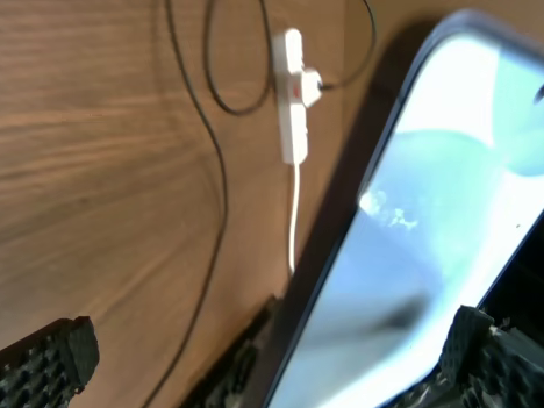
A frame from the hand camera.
Query: How far are the spot at (291, 100) and the spot at (49, 88) from each other in mm? Tell me briefly.
Result: approx 380 mm
Query: How far are the spot at (135, 200) and the spot at (223, 309) from each other in mm? Tell me briefly.
Result: approx 239 mm
Query: How far are the spot at (234, 12) and the spot at (149, 35) from each other in mm? Tell me briefly.
Result: approx 155 mm
Query: I want to know how far the spot at (116, 119) is from the camera. Give it in mm. Tell me briefly.
Result: Estimated at 320 mm.
